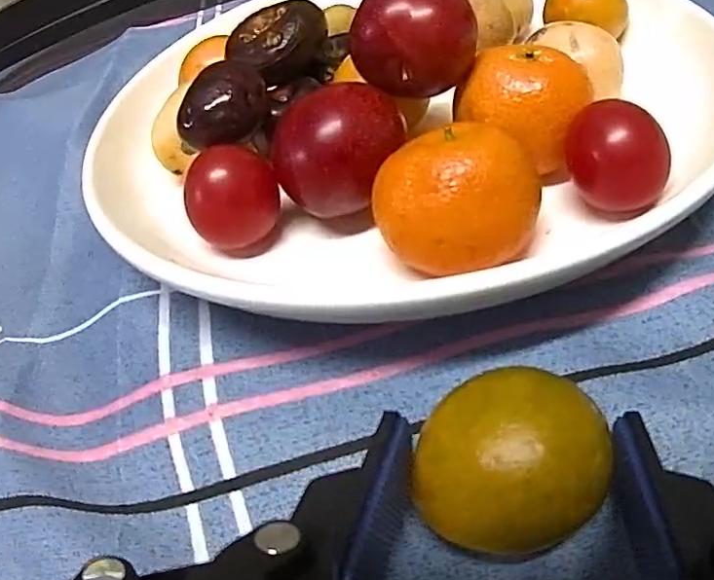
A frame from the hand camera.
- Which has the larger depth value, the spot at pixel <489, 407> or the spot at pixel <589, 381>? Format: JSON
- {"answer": "spot at pixel <589, 381>"}
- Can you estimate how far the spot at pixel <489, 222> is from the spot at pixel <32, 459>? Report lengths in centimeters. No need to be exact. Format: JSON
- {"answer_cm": 15}
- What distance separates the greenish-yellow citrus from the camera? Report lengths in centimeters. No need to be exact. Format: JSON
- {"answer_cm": 10}
